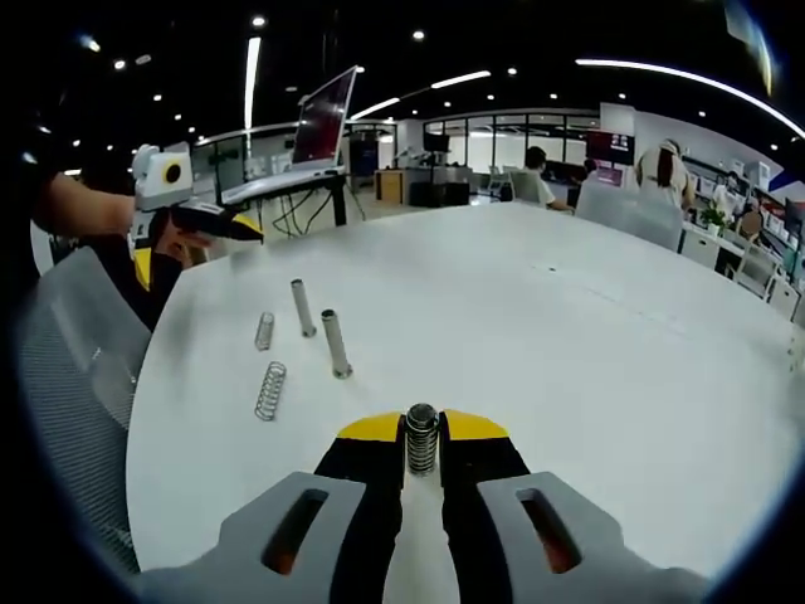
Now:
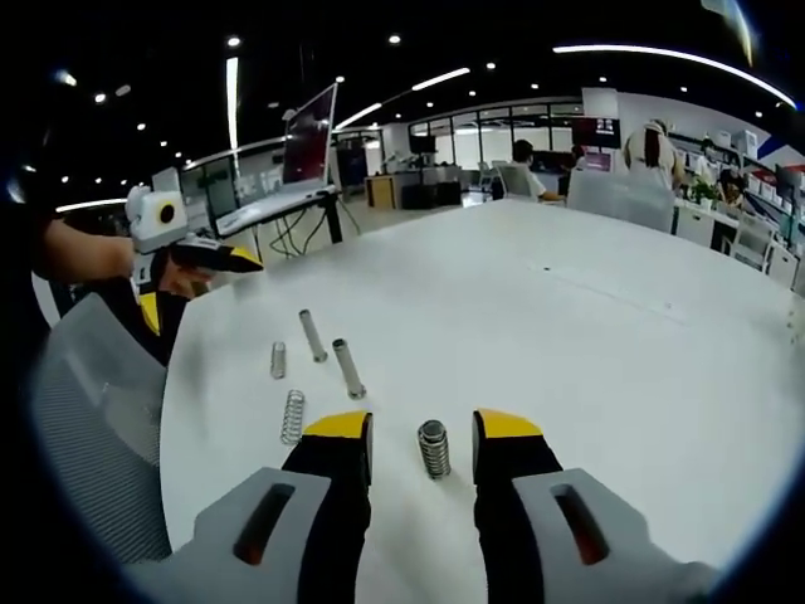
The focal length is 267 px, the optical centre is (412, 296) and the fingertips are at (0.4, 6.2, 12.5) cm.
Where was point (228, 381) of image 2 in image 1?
[213, 348]
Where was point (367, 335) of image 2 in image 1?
[361, 314]
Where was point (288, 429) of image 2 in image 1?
[263, 402]
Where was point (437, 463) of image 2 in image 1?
[423, 455]
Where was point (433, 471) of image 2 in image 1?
[416, 464]
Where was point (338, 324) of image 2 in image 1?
[333, 300]
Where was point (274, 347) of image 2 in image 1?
[262, 318]
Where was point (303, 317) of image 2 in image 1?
[295, 287]
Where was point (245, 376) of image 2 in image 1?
[231, 345]
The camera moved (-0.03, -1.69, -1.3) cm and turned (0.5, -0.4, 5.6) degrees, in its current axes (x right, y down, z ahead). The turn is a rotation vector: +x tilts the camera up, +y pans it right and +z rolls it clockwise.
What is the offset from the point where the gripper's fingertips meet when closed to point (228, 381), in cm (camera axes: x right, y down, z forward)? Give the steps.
Match in image 1: (213, 348)
Lens distortion: too large to triangulate
Depth ≈ 24.2 cm
Right of the camera ≈ -21.2 cm
Down from the camera ≈ 9.9 cm
From the fingertips = (right, down, depth) - fingertips = (-21.2, 9.9, 24.2) - (0.4, 6.2, 12.5) = (-21.6, 3.7, 11.7) cm
Between the fingers? no
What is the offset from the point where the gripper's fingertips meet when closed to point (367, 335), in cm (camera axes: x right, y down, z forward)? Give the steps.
Match in image 1: (361, 314)
Lens distortion: small
With the camera's turn undone = (361, 314) rotated by (-0.5, 0.4, -5.6) degrees = (365, 321)
Shift in y = 321 - 335 = -14 px
Pixels from centre = 321 - 296 = 25 px
Depth = (focal length * move down - pixels from centre * move ahead) / shift = (267 * (-1.69) - 25 * (-1.3)) / (-14) = (-451.23 - (-32.5)) / (-14) = -418.73 / (-14) = 29.9 cm
Right of the camera = (x - centre x) * depth / focal length = (367 - 412) * 29.9 / 267 = -5.0 cm
Down from the camera = (y - centre y) * depth / focal length = (335 - 296) * 29.9 / 267 = 4.4 cm
From the fingertips = (right, down, depth) - fingertips = (-5.0, 4.4, 29.9) - (0.4, 6.2, 12.5) = (-5.4, -1.8, 17.4) cm
Between the fingers? no
